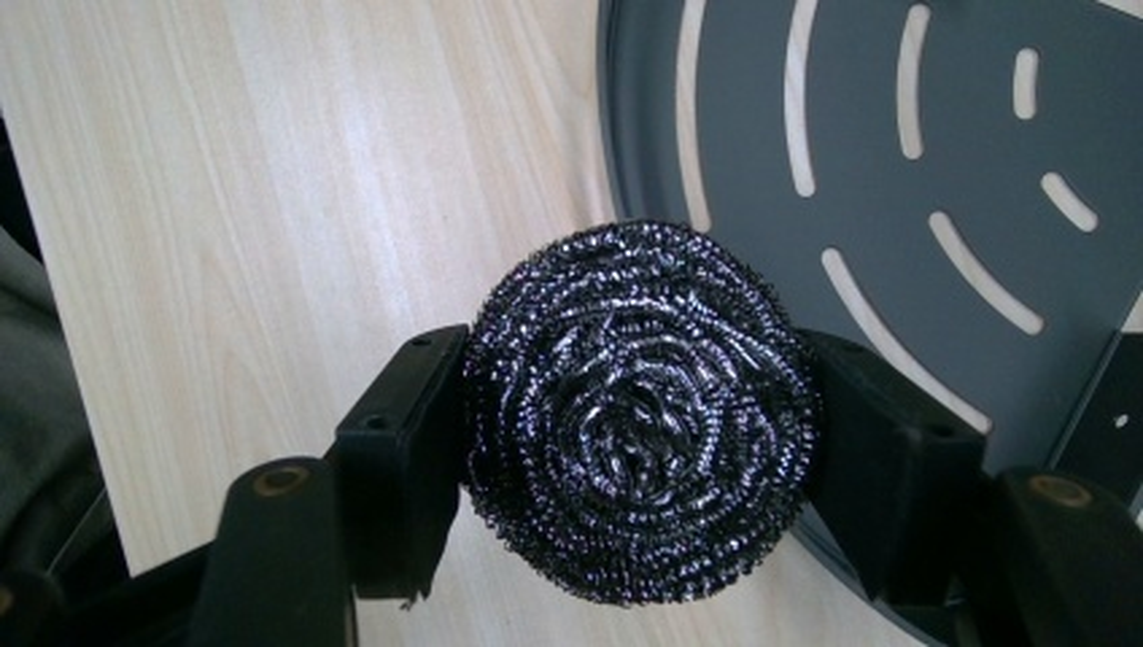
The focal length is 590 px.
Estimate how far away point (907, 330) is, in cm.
21.4
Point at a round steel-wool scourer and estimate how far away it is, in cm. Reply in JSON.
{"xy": [645, 403], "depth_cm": 7.7}
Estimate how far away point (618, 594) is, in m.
0.081
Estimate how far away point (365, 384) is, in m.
0.233
